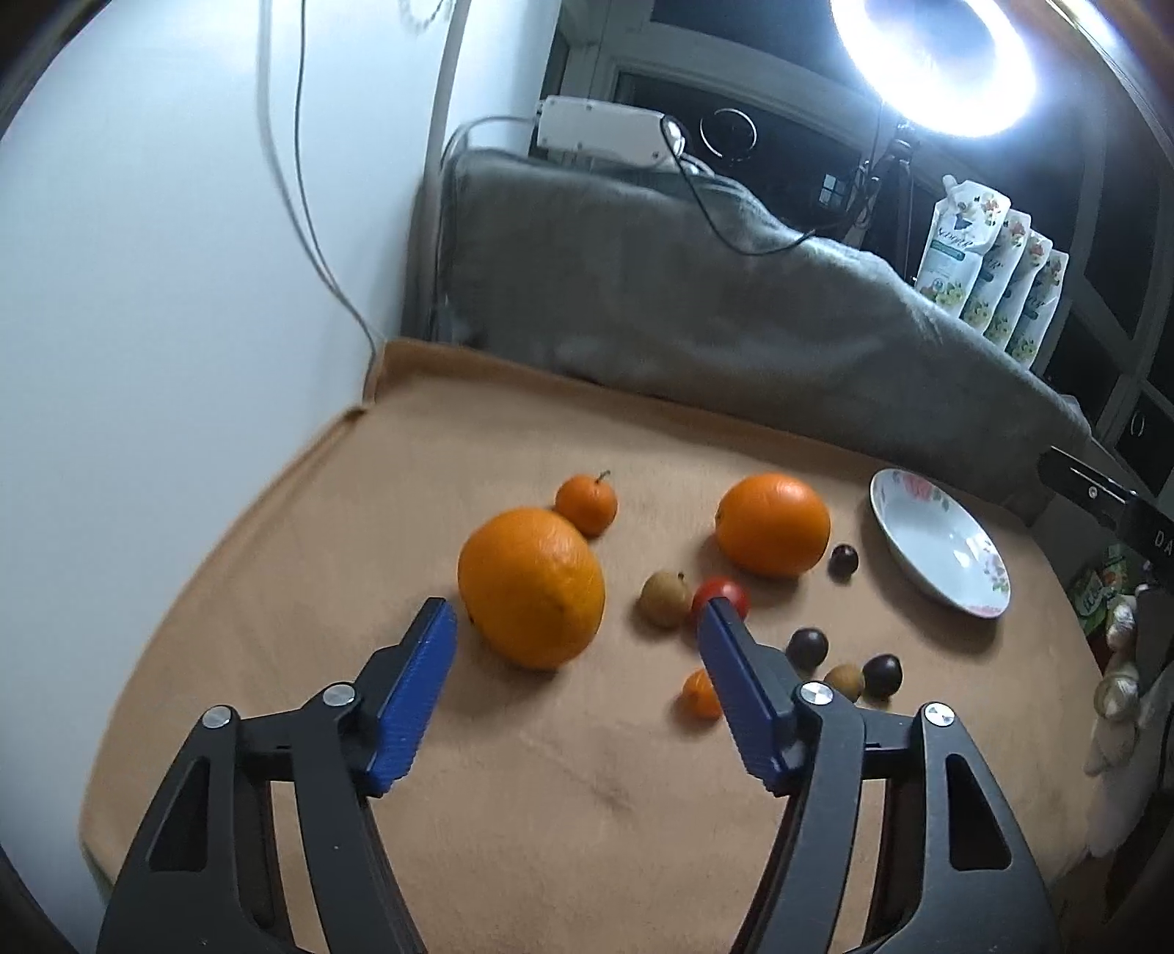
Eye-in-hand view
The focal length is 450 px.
If the tomato at (719, 584) were nudged slightly to the right in the image, would the gap between it and the big orange at (527, 571) in the photo shrink? -> No
If the image's left-right axis were reversed, which side of the big orange at (527, 571) would the tomato at (719, 584) be on: right or left? -> Left
